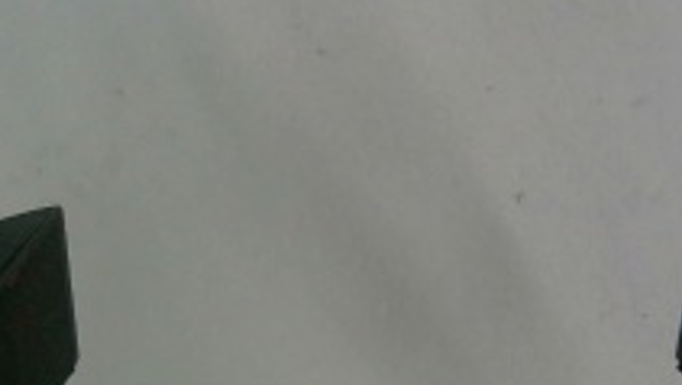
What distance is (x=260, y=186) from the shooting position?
0.171 meters

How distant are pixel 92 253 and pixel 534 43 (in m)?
0.119

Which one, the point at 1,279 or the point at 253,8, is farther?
the point at 253,8

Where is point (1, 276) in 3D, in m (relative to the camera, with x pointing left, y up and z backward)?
(0.038, -0.009, -0.076)

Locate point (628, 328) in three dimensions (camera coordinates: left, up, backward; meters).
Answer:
(-0.070, -0.033, -0.173)

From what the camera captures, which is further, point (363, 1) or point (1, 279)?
point (363, 1)

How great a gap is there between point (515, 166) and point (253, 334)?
76 mm

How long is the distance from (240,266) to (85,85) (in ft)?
0.193

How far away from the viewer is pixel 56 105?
17.1 centimetres

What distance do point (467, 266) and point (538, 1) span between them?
0.064 metres

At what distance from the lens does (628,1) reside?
0.164 m

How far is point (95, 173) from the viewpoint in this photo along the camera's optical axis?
172mm

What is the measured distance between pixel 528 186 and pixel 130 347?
10.7 cm

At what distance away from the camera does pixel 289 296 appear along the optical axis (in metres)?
0.174

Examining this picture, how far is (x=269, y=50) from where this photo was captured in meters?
0.168

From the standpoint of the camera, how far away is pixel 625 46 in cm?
16.5

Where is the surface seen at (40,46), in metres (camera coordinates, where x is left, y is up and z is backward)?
(0.074, 0.036, -0.169)

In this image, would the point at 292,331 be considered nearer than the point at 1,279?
No

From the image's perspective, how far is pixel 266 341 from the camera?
0.577 ft

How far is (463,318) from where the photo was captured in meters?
0.174

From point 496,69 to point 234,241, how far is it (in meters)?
0.075
